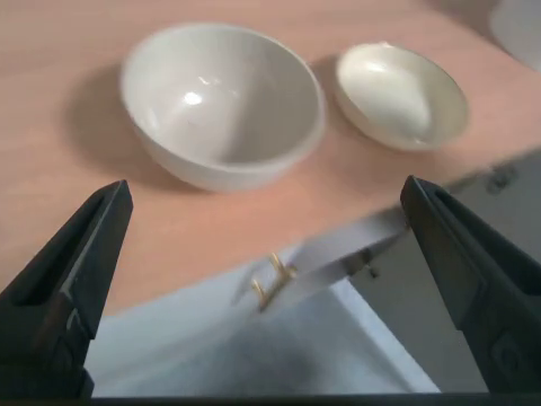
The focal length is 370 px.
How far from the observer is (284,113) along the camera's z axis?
310 mm

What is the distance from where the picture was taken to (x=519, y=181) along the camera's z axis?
2.020 feet

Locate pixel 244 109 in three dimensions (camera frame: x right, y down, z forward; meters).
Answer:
(-0.024, -0.082, 0.325)

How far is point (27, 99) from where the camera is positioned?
11.66 inches

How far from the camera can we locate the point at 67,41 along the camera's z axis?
33.7 cm

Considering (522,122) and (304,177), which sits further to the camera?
(522,122)

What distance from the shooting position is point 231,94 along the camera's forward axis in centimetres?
32.7

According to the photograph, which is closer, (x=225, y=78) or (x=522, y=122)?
(x=225, y=78)

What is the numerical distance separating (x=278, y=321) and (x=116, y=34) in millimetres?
797

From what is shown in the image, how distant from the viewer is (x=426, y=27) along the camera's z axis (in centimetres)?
53.0

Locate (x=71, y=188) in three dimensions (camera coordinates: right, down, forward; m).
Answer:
(-0.154, -0.011, 0.273)

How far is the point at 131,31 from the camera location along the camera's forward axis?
1.202 feet

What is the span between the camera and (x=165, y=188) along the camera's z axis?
29.2 cm

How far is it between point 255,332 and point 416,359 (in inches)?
18.26

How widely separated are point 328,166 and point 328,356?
759 mm

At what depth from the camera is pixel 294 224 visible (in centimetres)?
31.4

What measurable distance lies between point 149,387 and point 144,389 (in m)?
0.01

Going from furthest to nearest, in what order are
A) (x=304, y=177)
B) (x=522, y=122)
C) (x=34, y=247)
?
(x=522, y=122), (x=304, y=177), (x=34, y=247)

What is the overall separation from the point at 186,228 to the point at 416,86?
31.5 centimetres

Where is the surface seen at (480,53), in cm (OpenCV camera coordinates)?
(29.0, -20.7, 53.3)

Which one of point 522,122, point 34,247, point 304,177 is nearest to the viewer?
point 34,247

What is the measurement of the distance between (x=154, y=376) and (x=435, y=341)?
687 millimetres
